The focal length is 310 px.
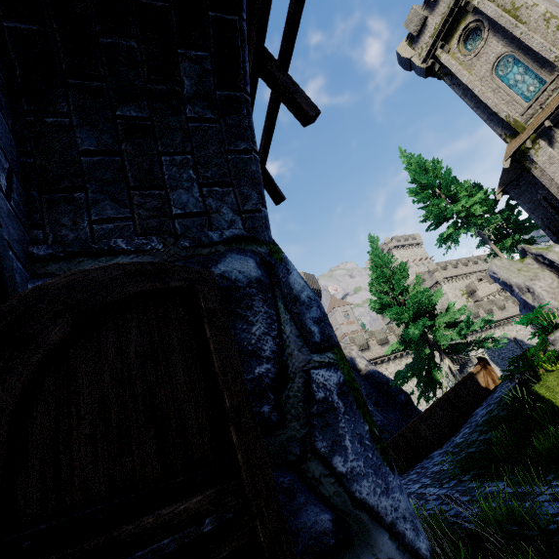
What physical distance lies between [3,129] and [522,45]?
92.0ft

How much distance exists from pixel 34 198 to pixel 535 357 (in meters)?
13.6

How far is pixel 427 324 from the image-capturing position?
48.5ft

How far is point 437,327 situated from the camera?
15858mm

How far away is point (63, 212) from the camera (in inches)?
54.6

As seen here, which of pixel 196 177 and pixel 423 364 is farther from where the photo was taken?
pixel 423 364

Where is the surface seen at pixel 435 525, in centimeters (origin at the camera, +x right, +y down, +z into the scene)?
(232, 365, 443)

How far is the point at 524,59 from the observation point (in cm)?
1946

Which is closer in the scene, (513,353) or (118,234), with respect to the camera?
(118,234)

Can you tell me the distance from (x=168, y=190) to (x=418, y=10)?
108 ft

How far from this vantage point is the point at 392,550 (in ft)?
3.26

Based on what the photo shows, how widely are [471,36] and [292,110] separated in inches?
1113

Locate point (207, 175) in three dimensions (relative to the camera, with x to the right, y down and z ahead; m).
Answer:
(-0.38, -0.55, 1.67)

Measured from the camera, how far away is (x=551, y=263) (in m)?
17.7

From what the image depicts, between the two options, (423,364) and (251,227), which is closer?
(251,227)

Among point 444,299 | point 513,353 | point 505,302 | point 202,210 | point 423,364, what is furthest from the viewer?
point 444,299

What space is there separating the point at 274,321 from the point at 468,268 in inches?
2816

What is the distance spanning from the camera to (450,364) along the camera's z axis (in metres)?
15.1

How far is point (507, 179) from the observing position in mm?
23633

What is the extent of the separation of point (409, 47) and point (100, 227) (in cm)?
3362

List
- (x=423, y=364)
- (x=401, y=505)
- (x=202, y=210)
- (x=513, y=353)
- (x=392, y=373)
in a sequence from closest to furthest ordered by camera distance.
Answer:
(x=401, y=505)
(x=202, y=210)
(x=423, y=364)
(x=392, y=373)
(x=513, y=353)

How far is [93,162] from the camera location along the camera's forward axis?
1.48 metres

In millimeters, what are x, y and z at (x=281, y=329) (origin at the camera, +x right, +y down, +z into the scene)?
(9, 219, 1359)
